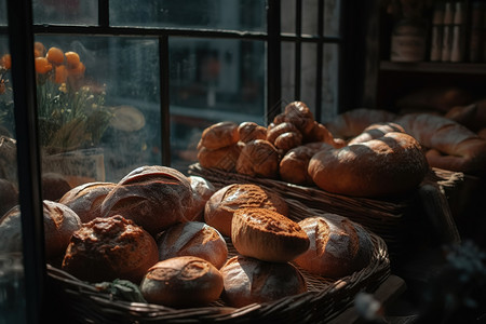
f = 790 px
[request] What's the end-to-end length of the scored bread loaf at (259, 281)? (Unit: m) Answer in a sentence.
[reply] The real-world length of the scored bread loaf at (259, 281) comes to approximately 0.13 meters.
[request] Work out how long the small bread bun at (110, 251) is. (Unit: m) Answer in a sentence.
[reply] The estimate for the length of the small bread bun at (110, 251) is 0.15 meters.
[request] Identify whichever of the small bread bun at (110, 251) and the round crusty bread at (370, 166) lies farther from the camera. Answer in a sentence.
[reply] Between the small bread bun at (110, 251) and the round crusty bread at (370, 166), the greater distance from the camera belongs to the round crusty bread.
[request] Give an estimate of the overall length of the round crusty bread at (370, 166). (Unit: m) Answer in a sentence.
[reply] Physically, the round crusty bread at (370, 166) is about 0.24 meters in length.
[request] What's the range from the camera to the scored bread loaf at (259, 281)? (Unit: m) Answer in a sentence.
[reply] The estimated depth of the scored bread loaf at (259, 281) from the camera is 1.29 meters.
